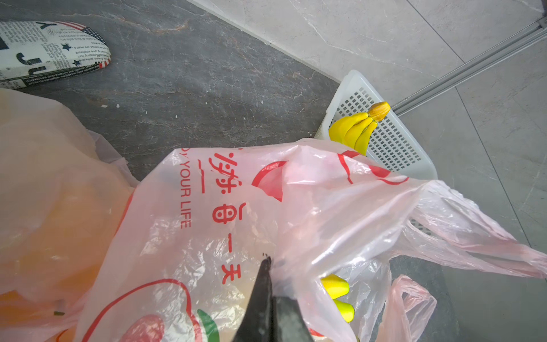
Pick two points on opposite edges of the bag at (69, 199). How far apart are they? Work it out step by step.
True size: about 16.0 cm
Edge pixels: (69, 109), (69, 327)
Size in the image = 327 - 109 = 218 px
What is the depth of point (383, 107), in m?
0.40
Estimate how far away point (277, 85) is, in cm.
45.1
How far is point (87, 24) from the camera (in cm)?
27.9
